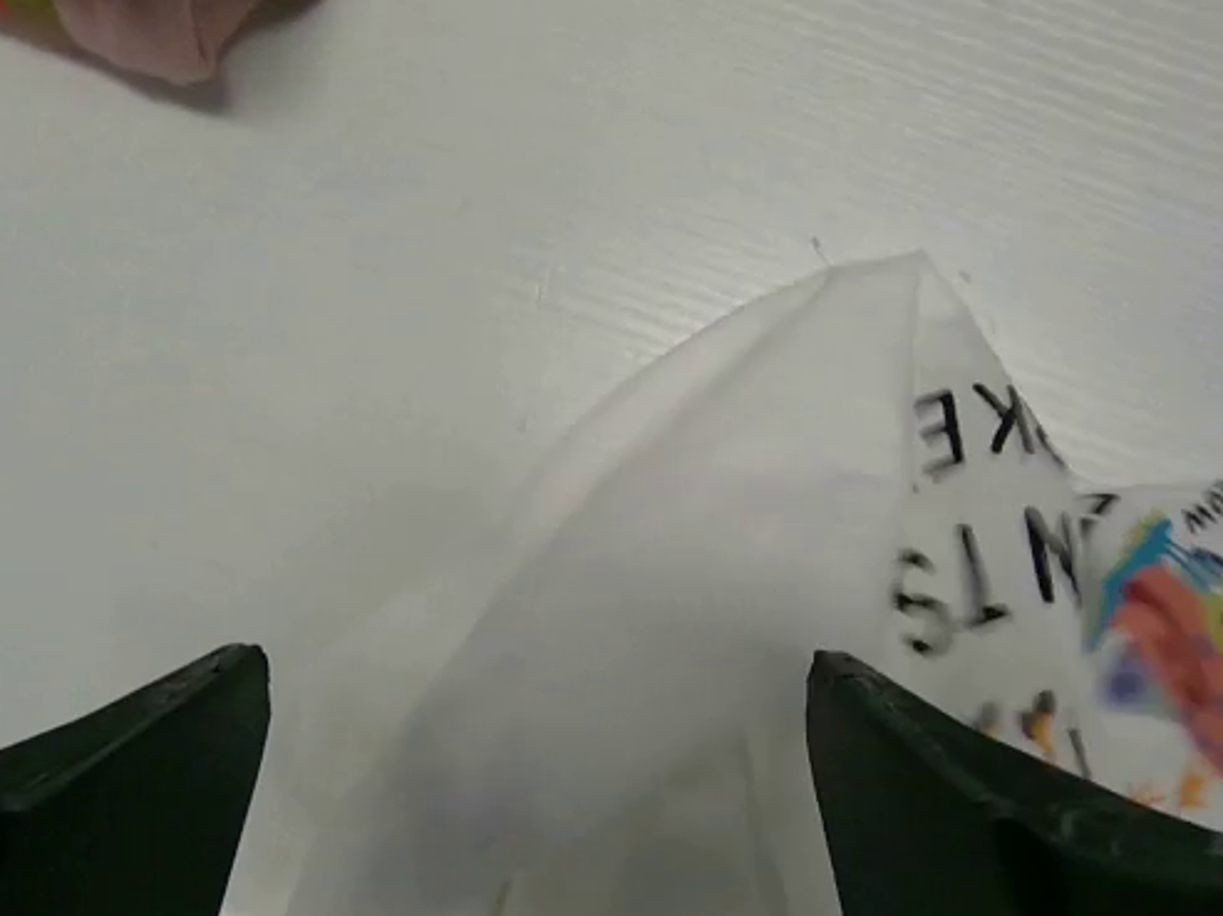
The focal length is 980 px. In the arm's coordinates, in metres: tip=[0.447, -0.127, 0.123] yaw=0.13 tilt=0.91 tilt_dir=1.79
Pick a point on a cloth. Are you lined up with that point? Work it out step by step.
Cloth: pixel (566, 716)
Spot straight below the gripper: (598, 637)
Error right in the image: about -0.009 m
Error up in the image: about -0.020 m
Image right, in the arm's axes = (cos(yaw), sin(yaw)) = (cos(0.13), sin(0.13)) = (0.992, 0.130)
Image up, in the arm's axes = (-sin(yaw), cos(yaw)) = (-0.130, 0.992)
Move = error right * image right + error up * image up = -0.009 * (0.992, 0.130) + (-0.020) * (-0.130, 0.992) = (-0.006, -0.021) m
New position = tip + move = (0.447, -0.127) + (-0.006, -0.021) = (0.441, -0.148) m
Length of the move = sqrt((-0.006)^2 + (-0.021)^2) = 0.022 m
Lined up (within 0.02 m)? 0.022 >= 0.02, so no
